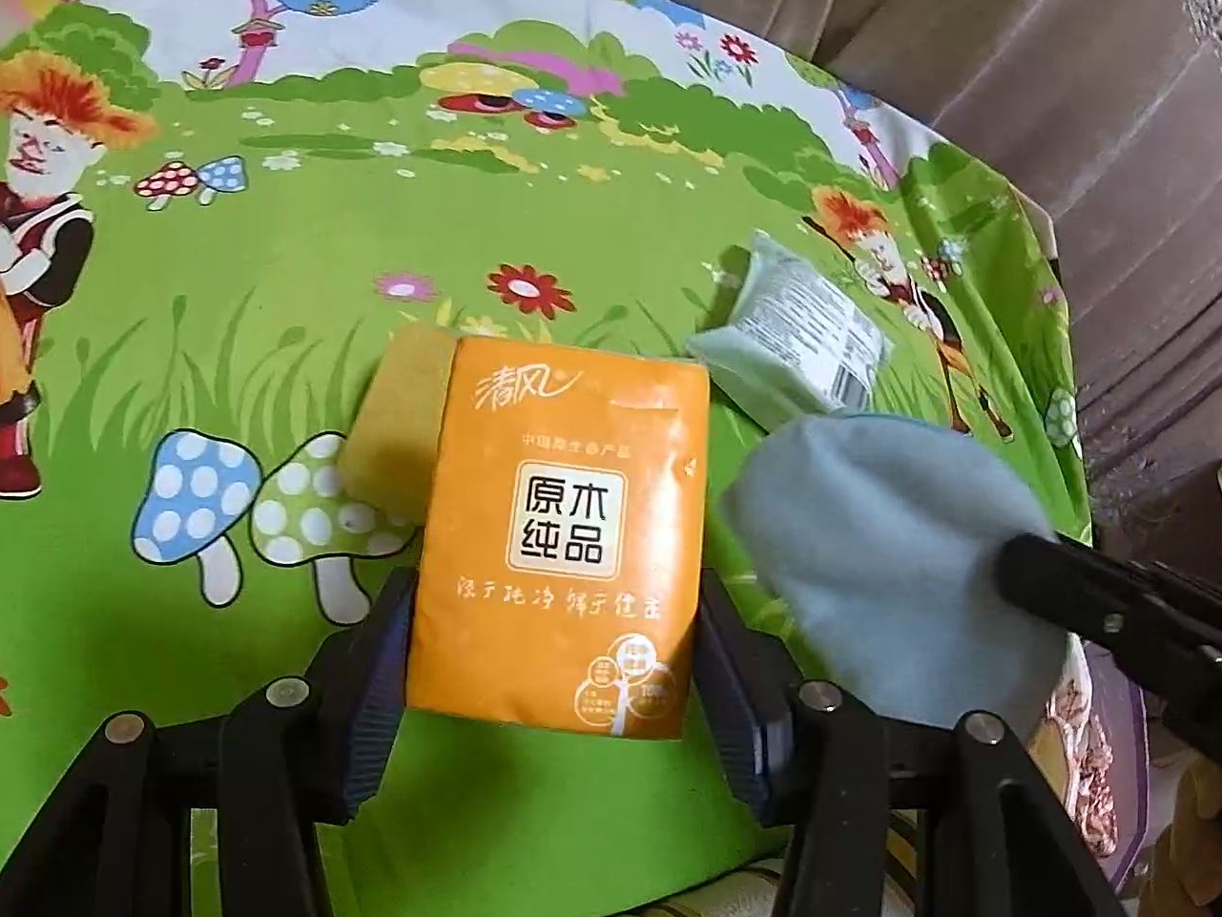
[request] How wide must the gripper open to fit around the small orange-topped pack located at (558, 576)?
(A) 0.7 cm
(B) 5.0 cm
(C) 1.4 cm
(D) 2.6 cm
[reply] B
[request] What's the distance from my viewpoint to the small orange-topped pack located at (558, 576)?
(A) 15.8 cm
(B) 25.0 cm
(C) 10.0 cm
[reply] C
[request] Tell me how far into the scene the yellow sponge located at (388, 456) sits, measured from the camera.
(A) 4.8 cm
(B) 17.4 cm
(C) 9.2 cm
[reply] B
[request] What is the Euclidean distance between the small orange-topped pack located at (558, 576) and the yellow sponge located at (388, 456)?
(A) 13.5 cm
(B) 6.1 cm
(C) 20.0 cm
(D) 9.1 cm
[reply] D
